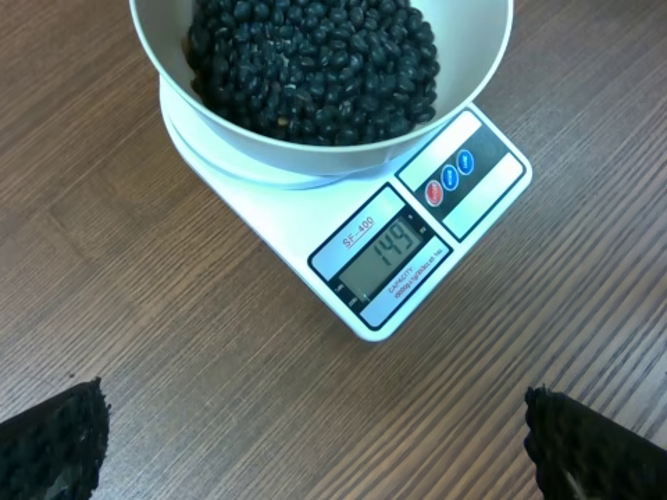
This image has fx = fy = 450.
lens-to-point at (66, 100) distance: 11.1 inches.
the point at (66, 100) / the point at (627, 71) distance: 15.2 inches.
the point at (64, 184) range from camera: 10.6 inches.
farther one between the point at (627, 71) and the point at (284, 400): The point at (627, 71).
range to the point at (538, 256): 11.2 inches.
